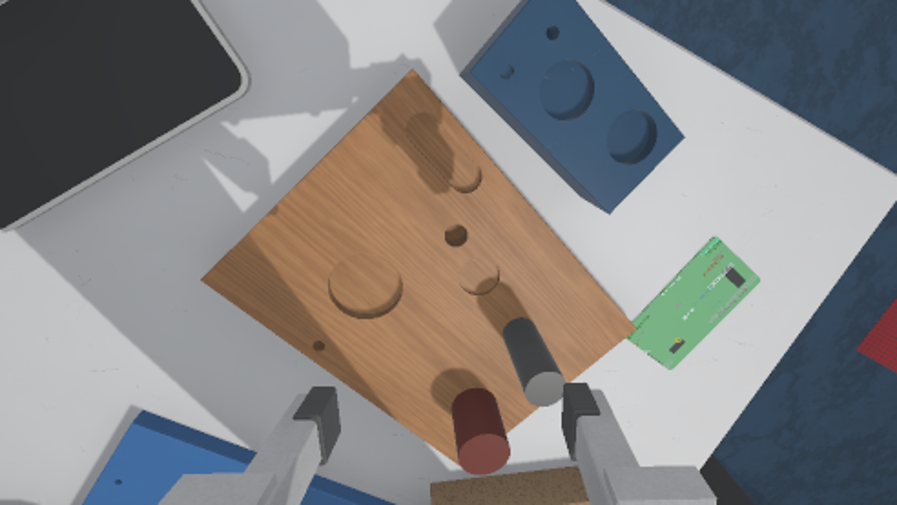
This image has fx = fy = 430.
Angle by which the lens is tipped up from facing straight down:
21°
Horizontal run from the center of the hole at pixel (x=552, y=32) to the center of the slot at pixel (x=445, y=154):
2.6 inches
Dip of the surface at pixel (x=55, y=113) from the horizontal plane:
0°
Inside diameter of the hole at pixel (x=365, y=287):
1.5 inches
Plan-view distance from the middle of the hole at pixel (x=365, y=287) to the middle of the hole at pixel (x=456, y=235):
2.2 inches
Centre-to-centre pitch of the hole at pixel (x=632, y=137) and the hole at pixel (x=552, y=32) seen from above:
2.3 inches
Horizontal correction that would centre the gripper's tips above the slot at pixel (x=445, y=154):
2.7 inches
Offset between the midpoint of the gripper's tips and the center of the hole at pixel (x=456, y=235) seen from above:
1.1 inches
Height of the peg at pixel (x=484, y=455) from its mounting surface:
1.5 inches
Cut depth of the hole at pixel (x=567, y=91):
0.2 inches
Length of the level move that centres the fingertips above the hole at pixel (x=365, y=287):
1.4 inches
